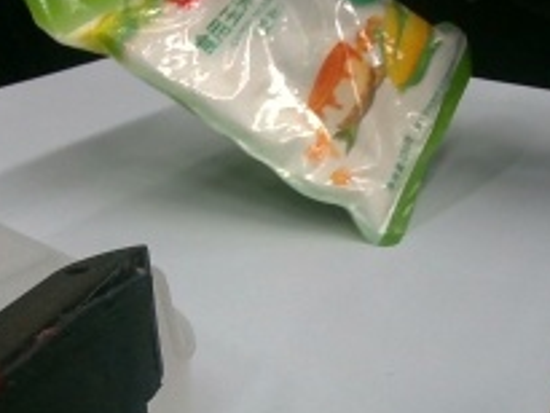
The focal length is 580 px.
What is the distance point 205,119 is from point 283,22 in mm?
66

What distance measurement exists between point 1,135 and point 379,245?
294 mm

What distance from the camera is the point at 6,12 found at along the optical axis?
1742mm

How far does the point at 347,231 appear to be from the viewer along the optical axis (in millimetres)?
305

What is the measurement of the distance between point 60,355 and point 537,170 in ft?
1.13

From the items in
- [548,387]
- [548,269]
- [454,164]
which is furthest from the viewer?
[454,164]

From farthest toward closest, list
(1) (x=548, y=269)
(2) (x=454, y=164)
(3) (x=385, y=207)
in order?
(2) (x=454, y=164) → (3) (x=385, y=207) → (1) (x=548, y=269)

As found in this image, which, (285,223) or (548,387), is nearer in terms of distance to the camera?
(548,387)

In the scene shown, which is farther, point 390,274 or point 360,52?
point 360,52

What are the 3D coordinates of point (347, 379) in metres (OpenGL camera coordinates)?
(0.027, -0.065, -0.213)

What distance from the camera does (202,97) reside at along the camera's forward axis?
300mm

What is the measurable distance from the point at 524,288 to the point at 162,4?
22.8cm

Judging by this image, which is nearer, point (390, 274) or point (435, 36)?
point (390, 274)

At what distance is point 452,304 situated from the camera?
245mm

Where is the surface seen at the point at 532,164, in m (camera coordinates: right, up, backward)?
(0.168, 0.028, -0.361)

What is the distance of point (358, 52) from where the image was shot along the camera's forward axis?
31.0cm

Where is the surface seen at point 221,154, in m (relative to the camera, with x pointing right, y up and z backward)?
(-0.033, 0.034, -0.403)

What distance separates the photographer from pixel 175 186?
364 mm

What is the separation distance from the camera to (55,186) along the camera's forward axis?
1.221ft

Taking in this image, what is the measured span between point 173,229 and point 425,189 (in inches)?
5.73

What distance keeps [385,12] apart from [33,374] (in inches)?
11.41

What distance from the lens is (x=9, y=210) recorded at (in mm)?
348

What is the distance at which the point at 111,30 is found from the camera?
0.31m
